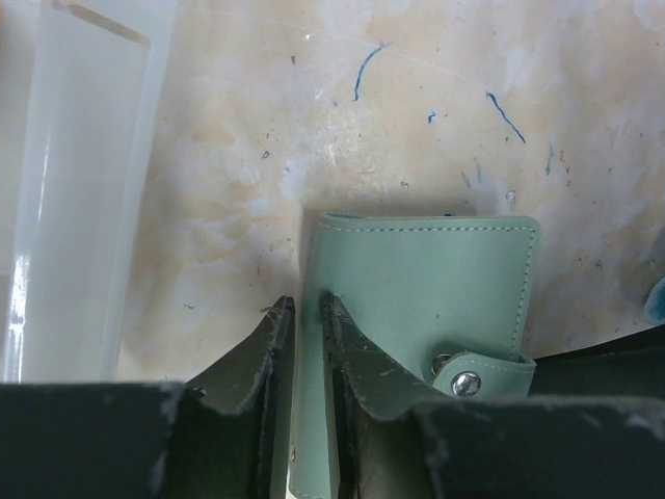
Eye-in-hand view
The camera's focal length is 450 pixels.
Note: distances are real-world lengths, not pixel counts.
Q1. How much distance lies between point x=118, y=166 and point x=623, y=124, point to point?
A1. 18.1 cm

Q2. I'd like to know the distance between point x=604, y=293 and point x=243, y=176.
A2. 16.1 cm

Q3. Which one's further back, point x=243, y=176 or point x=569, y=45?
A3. point x=569, y=45

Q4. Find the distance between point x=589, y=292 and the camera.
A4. 19.5 cm

